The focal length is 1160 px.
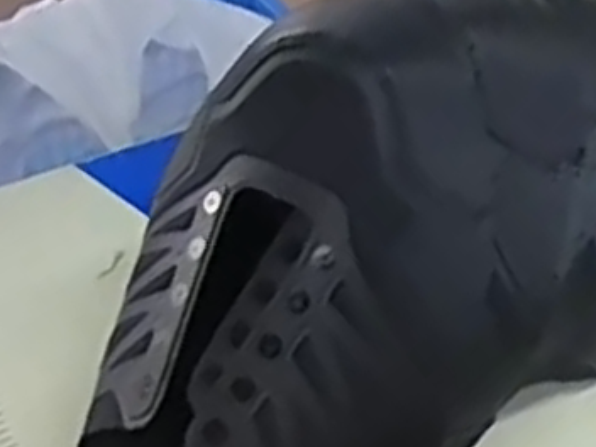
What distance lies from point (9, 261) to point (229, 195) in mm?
208

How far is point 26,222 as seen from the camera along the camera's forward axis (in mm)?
605

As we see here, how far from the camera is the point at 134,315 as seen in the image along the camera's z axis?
445 mm

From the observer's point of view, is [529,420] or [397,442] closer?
[397,442]

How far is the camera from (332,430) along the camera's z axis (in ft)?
1.326

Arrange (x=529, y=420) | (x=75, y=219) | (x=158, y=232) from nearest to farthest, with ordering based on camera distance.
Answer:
(x=158, y=232), (x=529, y=420), (x=75, y=219)

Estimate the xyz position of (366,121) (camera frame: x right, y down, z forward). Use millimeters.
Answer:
(23, -35, 396)

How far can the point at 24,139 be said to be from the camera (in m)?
1.045

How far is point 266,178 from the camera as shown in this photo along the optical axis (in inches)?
16.45

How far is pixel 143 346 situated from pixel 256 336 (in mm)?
54

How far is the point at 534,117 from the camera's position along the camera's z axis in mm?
426

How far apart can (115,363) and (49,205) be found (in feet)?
0.627

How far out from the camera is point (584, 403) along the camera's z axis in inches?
20.22

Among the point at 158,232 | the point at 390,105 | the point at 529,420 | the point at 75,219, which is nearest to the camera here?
the point at 390,105

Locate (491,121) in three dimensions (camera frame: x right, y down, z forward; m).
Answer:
(0.067, -0.036, 0.409)

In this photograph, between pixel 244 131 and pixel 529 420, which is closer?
pixel 244 131

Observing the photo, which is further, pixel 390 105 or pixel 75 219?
pixel 75 219

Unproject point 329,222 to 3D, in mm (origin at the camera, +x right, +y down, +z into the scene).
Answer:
(11, 0, 405)

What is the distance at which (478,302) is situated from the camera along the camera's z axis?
404mm

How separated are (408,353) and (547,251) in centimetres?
6.9

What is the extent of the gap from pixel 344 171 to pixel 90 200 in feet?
0.795

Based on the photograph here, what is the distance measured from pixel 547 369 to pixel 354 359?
4.11 inches

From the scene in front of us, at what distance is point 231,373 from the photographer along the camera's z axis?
1.323 feet
